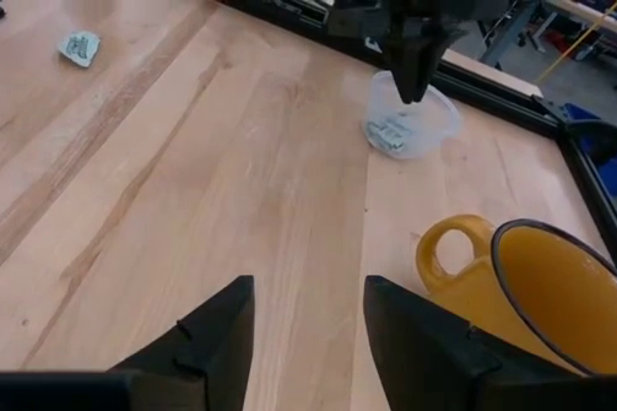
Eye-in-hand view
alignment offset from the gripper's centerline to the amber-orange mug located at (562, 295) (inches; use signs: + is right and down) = [8, 4]
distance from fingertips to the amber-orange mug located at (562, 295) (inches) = 11
